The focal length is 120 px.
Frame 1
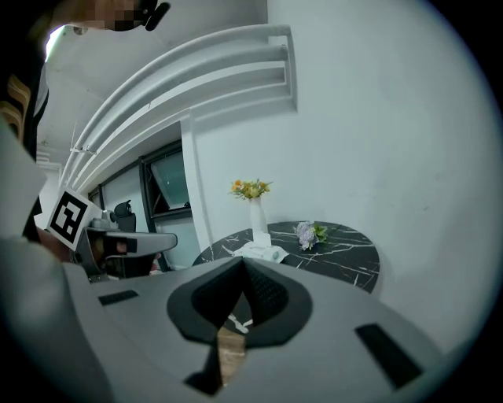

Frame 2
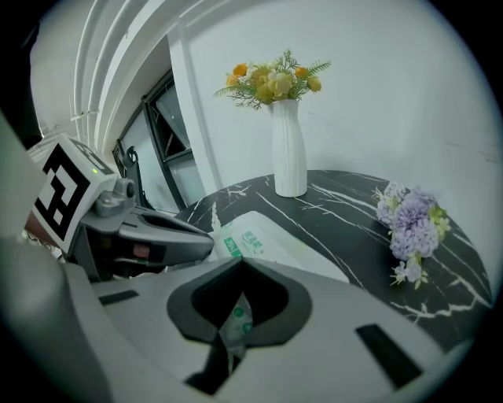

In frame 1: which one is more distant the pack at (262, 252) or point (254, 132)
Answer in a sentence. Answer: Between point (254, 132) and the pack at (262, 252), the one that lies farther from the camera is point (254, 132).
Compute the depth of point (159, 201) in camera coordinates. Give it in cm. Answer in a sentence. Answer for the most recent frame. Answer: The depth at point (159, 201) is 193.0 cm.
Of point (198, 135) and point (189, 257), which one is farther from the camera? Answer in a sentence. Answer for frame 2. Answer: As for point (189, 257) and point (198, 135), the farther away is point (198, 135).
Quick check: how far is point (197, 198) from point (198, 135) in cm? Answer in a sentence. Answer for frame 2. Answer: Measured in 3D, the distance from point (197, 198) to point (198, 135) is 99.0 cm.
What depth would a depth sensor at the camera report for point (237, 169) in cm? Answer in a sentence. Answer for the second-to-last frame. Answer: The z-distance from the camera to point (237, 169) is 94.3 cm.
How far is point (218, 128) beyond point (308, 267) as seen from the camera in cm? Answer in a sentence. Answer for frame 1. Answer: The range offset of point (218, 128) beyond point (308, 267) is 60.4 cm.
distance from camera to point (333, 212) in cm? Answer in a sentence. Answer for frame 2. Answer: Looking through the camera, point (333, 212) is about 21.7 cm away.
